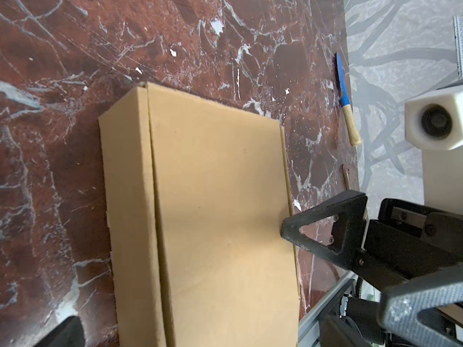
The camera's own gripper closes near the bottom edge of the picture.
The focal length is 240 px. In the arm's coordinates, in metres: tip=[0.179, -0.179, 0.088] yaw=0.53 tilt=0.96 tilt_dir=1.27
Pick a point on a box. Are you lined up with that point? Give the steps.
Box: pixel (207, 289)
Spot straight below the gripper: (147, 310)
Gap right in the image: about 0.035 m
Gap up in the image: about 0.004 m
Image right, in the arm's axes = (cos(yaw), sin(yaw)) = (cos(0.53), sin(0.53)) = (0.863, 0.506)
Image up, in the arm's axes = (-sin(yaw), cos(yaw)) = (-0.506, 0.863)
Move = gap right * image right + gap up * image up = 0.035 * (0.863, 0.506) + 0.004 * (-0.506, 0.863) = (0.028, 0.021) m
Goal = tip + move = (0.179, -0.179) + (0.028, 0.021) = (0.207, -0.158) m
Distance to move = sqrt(0.028^2 + 0.021^2) = 0.035 m
Lined up (within 0.02 m)? 0.035 >= 0.02, so no
